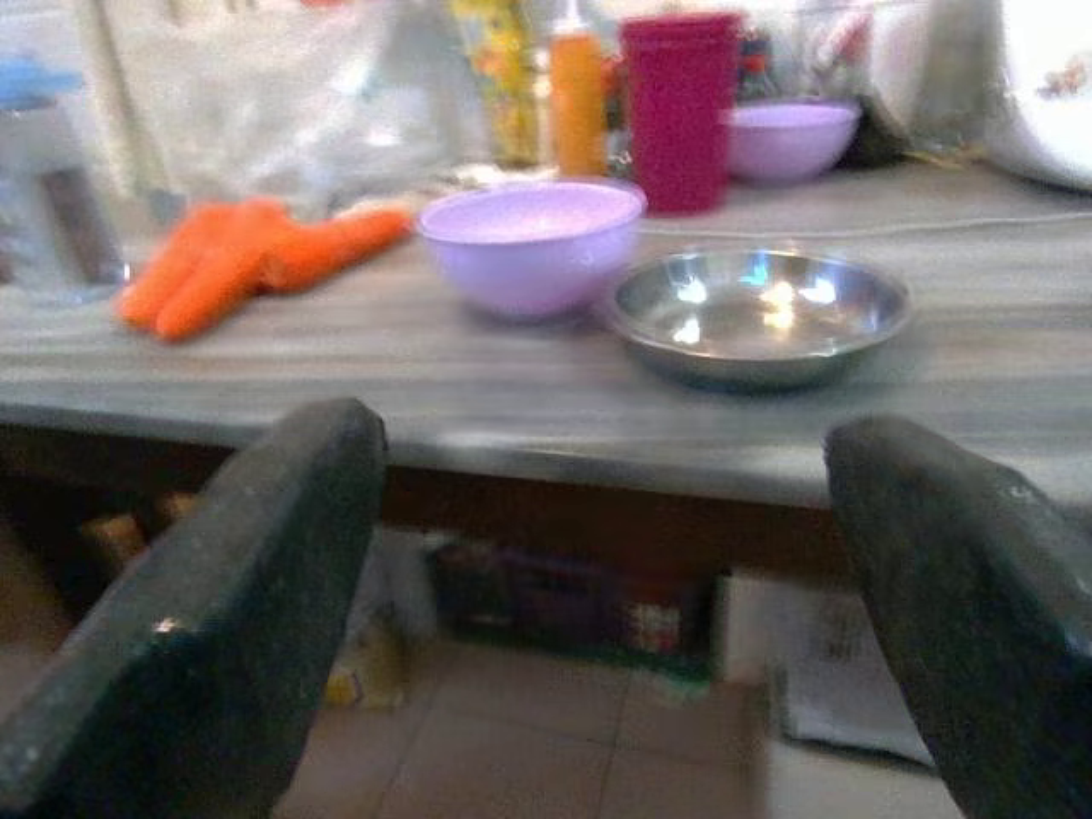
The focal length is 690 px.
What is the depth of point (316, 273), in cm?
55.2
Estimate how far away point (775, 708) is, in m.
0.730
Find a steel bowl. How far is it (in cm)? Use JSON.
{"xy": [755, 311], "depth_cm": 39.6}
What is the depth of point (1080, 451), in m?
0.293
